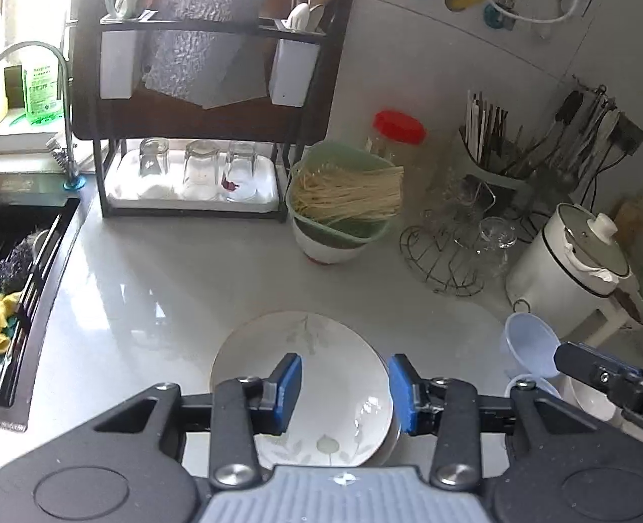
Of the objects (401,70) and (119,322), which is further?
(401,70)

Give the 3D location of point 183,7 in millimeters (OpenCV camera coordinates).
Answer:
(-162, -289, 336)

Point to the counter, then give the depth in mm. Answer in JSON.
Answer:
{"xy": [155, 281], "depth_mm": 454}

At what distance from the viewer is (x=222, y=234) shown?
1.787 feet

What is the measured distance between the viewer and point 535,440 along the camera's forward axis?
0.207 ft

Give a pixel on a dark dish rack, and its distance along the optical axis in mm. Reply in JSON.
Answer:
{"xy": [196, 125], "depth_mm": 490}

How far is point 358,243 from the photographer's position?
0.472m

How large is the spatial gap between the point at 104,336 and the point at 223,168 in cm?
32.1

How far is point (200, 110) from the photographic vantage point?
464mm

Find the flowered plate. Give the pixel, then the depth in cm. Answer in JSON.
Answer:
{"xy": [316, 361], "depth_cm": 41.7}

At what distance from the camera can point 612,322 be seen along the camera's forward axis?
48.4 cm

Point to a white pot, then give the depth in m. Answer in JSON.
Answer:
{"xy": [574, 266], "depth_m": 0.474}

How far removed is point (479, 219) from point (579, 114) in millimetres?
379

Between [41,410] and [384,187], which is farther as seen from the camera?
[384,187]

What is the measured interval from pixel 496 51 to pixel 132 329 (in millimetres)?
737

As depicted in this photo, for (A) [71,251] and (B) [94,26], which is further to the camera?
(A) [71,251]

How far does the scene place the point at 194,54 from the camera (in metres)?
0.381

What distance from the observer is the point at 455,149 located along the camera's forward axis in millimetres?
649

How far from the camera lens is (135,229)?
507 millimetres

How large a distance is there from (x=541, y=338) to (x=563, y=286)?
92mm

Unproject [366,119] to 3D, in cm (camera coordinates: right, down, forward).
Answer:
(7.9, -25.7, 64.5)
